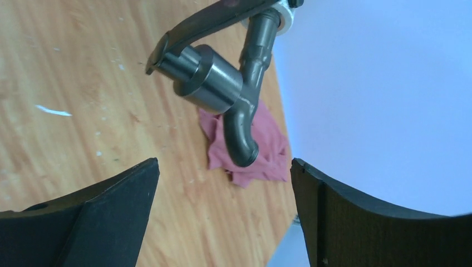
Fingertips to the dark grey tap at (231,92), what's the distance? 4.8 cm
